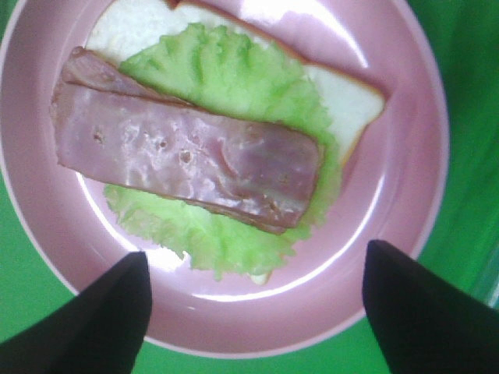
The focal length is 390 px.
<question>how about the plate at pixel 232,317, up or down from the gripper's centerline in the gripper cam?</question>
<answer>Down.</answer>
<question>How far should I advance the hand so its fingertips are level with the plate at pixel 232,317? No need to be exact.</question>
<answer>7 centimetres.</answer>
